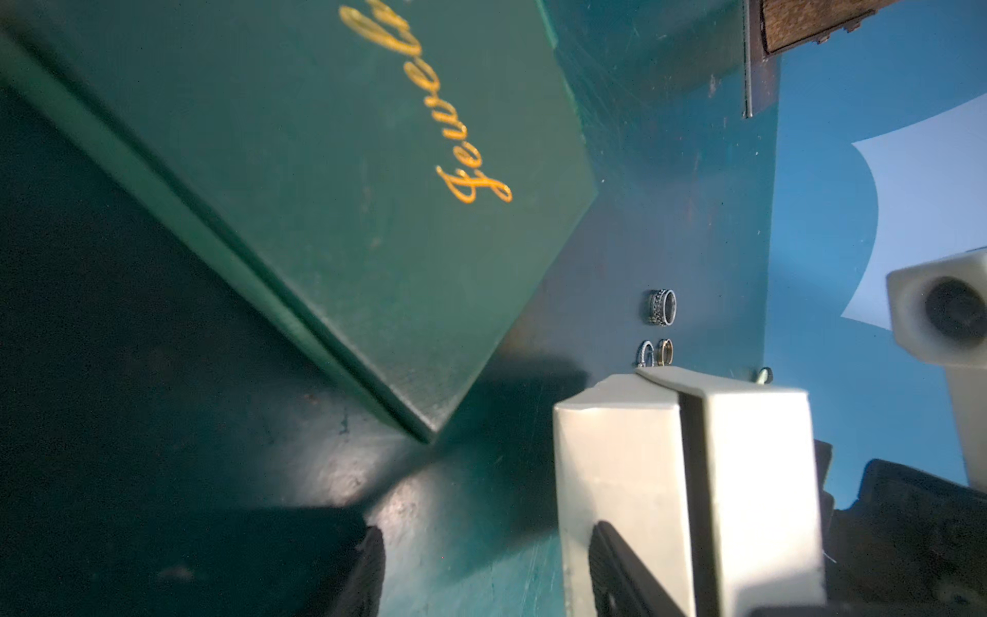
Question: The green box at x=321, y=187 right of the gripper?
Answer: no

